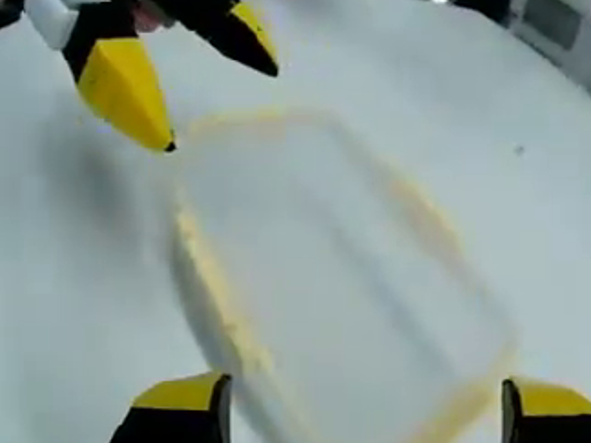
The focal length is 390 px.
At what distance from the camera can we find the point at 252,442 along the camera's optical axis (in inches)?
6.30

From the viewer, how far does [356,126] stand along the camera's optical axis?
338 millimetres

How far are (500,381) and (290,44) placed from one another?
1.340 feet

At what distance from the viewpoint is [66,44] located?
12.2 cm

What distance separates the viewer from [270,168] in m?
0.280

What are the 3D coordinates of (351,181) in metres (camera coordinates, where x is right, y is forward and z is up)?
(0.042, 0.288, 0.030)

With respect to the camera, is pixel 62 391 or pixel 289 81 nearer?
pixel 62 391

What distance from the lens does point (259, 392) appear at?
0.580 feet

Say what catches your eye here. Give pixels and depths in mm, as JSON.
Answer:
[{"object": "box", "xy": [327, 298], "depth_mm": 220}]

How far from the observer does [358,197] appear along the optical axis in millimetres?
279

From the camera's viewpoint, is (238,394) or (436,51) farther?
(436,51)

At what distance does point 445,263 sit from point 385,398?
11.1 cm

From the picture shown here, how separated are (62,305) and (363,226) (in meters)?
0.198

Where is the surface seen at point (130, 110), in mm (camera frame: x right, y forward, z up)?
(-61, 127, 39)

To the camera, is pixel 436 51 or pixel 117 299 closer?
pixel 117 299

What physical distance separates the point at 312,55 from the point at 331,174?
0.666 feet

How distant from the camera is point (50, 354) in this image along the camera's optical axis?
0.162 metres

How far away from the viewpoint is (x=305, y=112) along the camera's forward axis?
0.337 meters
